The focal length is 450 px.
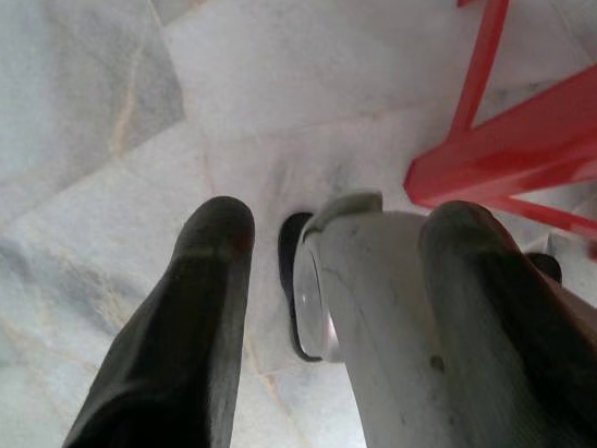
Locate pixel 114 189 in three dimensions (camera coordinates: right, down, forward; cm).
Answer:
(-25.2, -4.8, 61.2)

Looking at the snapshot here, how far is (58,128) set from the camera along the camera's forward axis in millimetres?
611

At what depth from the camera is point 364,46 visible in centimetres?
62.1

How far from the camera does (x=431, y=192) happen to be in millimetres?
549

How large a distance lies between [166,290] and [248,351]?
575 mm

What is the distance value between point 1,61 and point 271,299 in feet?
1.628

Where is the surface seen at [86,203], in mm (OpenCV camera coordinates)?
(-291, -29, 612)

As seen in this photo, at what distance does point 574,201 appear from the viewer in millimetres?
632

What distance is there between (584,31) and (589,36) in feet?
0.037

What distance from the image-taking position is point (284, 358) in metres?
0.618

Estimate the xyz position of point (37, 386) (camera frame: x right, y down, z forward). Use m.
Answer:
(-0.354, 0.220, 0.613)

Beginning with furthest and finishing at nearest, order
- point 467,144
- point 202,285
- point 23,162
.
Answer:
point 23,162, point 467,144, point 202,285

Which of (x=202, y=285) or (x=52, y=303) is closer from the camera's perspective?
(x=202, y=285)

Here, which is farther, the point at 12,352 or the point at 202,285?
the point at 12,352

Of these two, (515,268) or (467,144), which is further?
(467,144)

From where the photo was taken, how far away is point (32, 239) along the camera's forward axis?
2.007 feet

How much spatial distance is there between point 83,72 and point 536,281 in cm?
67.3

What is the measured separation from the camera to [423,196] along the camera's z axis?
57.2cm

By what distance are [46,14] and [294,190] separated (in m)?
0.423

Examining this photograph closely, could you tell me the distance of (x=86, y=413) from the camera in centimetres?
5.9

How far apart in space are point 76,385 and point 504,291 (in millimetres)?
672

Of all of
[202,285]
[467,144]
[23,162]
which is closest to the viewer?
[202,285]

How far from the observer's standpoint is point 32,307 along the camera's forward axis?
24.11 inches
